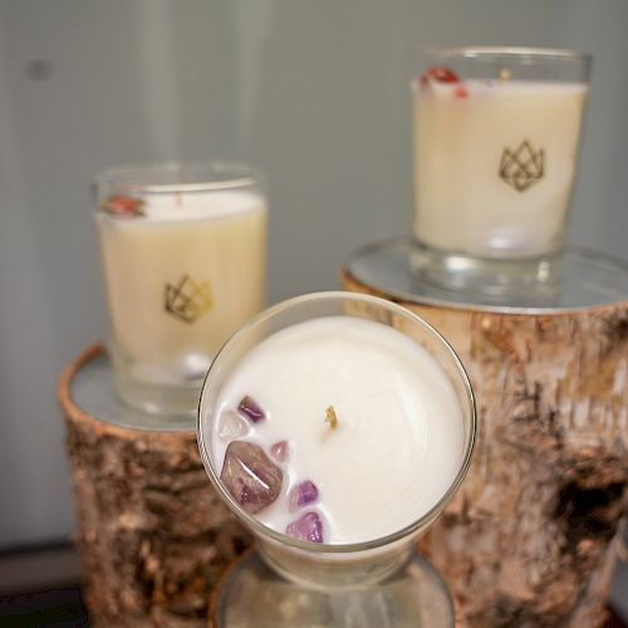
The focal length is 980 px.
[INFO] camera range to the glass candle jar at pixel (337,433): 30.4 centimetres
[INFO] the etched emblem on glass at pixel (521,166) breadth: 1.9 centimetres
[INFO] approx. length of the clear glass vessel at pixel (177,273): 9.7 centimetres
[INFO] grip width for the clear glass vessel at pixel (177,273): 6.3 centimetres
